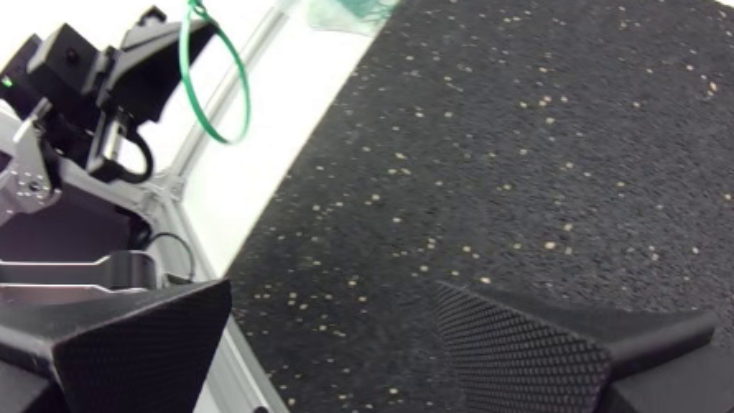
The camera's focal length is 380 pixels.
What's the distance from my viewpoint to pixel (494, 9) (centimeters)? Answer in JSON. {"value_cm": 37.4}
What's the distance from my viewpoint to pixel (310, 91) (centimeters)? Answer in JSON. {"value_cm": 56.2}
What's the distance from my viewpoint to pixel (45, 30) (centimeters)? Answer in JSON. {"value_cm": 46.2}
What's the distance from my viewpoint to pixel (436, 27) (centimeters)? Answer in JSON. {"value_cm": 42.2}
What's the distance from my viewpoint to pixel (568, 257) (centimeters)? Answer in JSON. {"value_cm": 25.1}
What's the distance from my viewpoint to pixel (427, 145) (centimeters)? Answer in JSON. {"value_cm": 37.1}
